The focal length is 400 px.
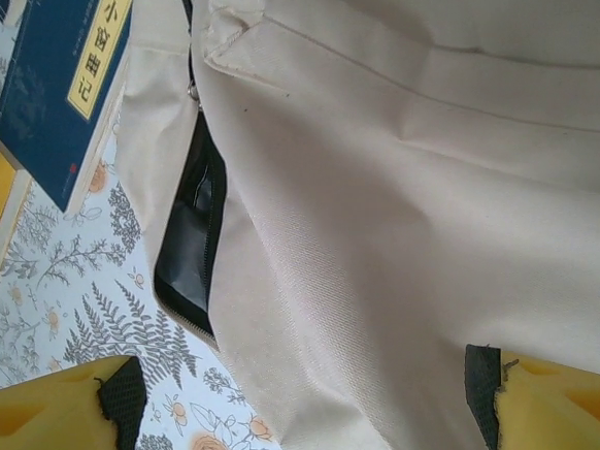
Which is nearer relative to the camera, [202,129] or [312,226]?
[312,226]

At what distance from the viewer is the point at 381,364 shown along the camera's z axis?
0.14 m

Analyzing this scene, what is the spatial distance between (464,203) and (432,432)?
81 millimetres

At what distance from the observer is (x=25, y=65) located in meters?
0.32

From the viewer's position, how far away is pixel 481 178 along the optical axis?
149 millimetres

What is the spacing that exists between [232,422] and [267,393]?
0.11m

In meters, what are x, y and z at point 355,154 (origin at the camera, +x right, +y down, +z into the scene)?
(0.023, -0.029, 0.166)

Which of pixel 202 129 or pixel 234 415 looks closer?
pixel 202 129

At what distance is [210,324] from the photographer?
0.694ft

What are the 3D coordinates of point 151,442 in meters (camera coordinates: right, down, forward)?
(-0.116, 0.169, 0.314)

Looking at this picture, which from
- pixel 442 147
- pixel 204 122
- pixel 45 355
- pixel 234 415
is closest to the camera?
pixel 442 147

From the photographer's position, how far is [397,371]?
0.447 feet

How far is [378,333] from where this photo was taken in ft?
0.46

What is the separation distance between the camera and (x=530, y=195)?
142mm

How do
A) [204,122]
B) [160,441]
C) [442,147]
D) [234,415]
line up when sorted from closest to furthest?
[442,147], [204,122], [234,415], [160,441]

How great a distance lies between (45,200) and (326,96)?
29.5 cm

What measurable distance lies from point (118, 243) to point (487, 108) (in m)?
0.27

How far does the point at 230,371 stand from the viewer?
0.20 meters

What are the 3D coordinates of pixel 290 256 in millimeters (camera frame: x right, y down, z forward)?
(-4, 12, 158)

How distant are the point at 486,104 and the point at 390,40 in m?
0.04

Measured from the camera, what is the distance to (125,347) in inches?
12.47

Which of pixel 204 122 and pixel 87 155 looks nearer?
pixel 204 122

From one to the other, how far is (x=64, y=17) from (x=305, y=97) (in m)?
0.24
